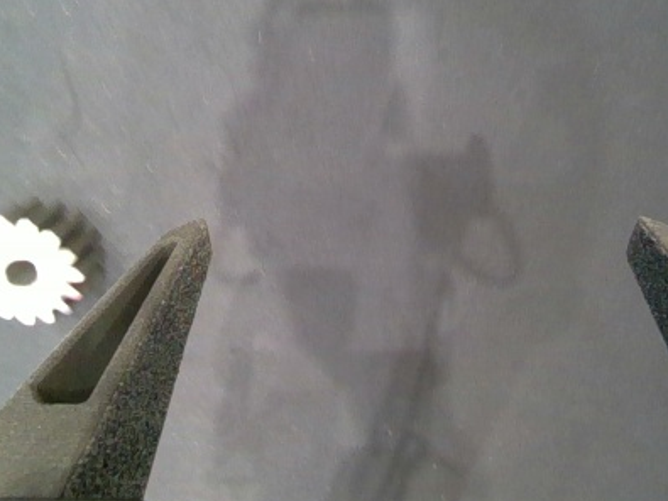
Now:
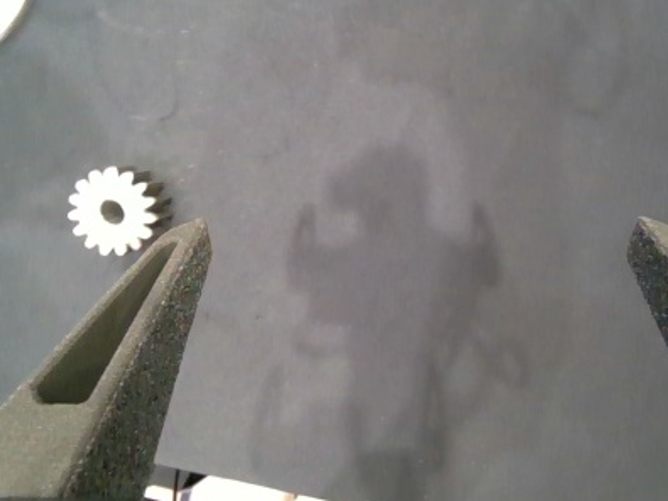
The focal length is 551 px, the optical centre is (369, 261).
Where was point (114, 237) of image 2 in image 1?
[33, 303]
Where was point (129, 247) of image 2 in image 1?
[58, 313]
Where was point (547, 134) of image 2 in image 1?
[568, 100]
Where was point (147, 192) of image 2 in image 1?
[61, 243]
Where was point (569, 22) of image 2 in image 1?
out of view
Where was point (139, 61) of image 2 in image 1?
[9, 55]
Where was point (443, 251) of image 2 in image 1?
[446, 253]
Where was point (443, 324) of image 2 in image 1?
[450, 332]
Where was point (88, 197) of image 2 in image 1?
out of view
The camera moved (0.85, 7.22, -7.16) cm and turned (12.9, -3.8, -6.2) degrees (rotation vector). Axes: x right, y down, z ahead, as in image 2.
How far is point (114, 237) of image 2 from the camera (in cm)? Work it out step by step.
Match in image 1: (33, 303)
Lens distortion: small
With the camera's turn undone = (33, 303) rotated by (-12.9, 3.8, 6.2) degrees = (61, 392)
Shift in y = 392 - 237 = 155 px
Pixels from centre = 392 - 261 = 131 px
Depth = (focal length * move down - pixels from centre * move ahead) / shift = (551 * 7.22 - 131 * (-7.16)) / 155 = (3978.22 - (-937.96)) / 155 = 4916.18 / 155 = 31.7 cm
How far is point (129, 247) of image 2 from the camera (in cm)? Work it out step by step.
Match in image 1: (58, 313)
Lens distortion: small
With the camera's turn undone = (58, 313) rotated by (-12.9, 3.8, 6.2) degrees = (83, 406)
Shift in y = 406 - 247 = 159 px
Pixels from centre = 406 - 261 = 145 px
Depth = (focal length * move down - pixels from centre * move ahead) / shift = (551 * 7.22 - 145 * (-7.16)) / 159 = (3978.22 - (-1038.2)) / 159 = 5016.42 / 159 = 31.5 cm
